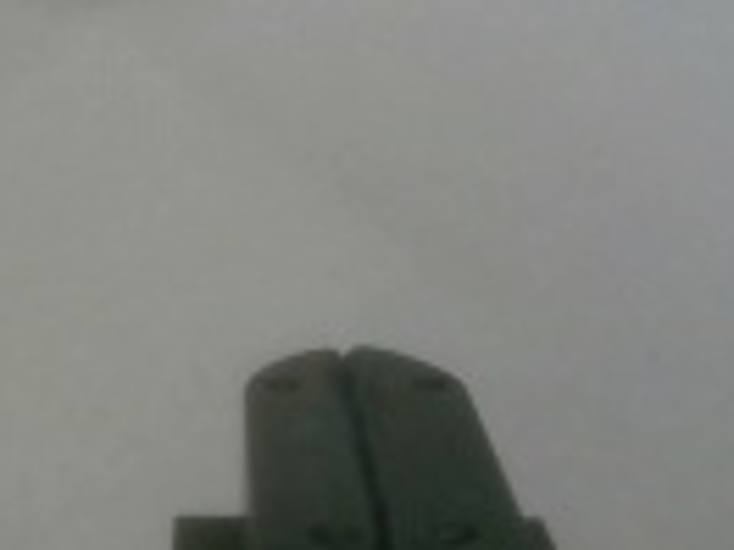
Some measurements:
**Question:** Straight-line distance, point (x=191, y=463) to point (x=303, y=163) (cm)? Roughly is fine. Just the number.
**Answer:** 6

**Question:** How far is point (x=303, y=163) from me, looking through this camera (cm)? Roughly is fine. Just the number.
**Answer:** 21

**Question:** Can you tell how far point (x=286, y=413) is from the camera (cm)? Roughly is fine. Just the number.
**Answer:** 11

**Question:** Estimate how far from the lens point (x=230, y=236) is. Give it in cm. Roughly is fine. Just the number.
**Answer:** 20

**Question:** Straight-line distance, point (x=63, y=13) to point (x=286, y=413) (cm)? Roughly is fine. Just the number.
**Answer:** 13

